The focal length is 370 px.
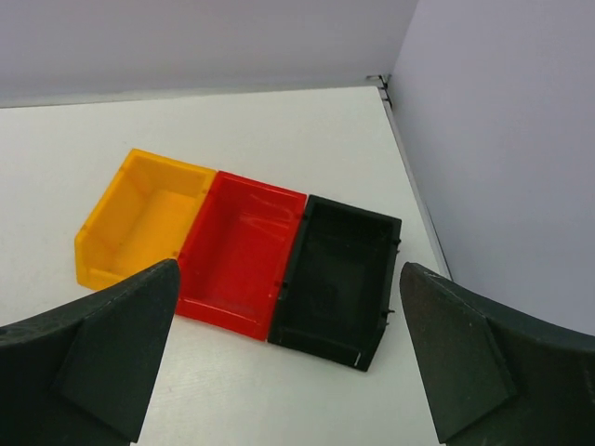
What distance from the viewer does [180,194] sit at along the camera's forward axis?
21.02 inches

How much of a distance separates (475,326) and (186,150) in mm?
551

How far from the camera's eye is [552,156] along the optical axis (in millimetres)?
345

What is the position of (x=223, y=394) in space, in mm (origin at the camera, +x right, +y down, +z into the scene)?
(-84, 201, 423)

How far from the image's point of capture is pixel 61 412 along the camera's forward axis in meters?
0.074

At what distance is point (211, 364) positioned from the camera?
43.7 centimetres

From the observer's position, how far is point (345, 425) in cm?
41.7

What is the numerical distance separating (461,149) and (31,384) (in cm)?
51.8

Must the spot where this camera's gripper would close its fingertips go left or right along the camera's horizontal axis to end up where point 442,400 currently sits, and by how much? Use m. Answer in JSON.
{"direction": "right", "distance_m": 0.046}

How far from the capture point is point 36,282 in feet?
1.532

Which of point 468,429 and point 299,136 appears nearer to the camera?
point 468,429

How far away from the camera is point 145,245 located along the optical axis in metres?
0.496

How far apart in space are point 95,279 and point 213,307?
14.9 cm

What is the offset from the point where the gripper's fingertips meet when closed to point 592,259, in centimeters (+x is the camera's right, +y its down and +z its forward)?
(26.1, 1.4, 16.5)

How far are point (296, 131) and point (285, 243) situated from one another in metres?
0.251

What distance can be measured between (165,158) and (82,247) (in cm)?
14.7

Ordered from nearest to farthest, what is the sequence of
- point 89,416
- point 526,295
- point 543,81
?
point 89,416
point 543,81
point 526,295

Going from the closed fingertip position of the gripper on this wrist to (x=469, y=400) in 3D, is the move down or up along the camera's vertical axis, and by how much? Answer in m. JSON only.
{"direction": "down", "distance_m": 0.026}

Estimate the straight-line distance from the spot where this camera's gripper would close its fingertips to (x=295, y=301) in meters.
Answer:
0.330

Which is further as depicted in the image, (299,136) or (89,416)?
(299,136)

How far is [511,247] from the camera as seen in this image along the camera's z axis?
41.2cm

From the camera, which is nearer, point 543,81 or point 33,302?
point 543,81

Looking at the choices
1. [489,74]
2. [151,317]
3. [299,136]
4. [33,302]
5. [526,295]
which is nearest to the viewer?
[151,317]

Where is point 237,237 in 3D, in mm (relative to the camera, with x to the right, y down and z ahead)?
(-80, 22, 507)

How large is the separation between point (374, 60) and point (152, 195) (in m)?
0.458

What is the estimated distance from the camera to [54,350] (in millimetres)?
71

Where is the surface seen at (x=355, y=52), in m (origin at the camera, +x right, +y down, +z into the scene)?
(0.107, -0.301, 0.648)
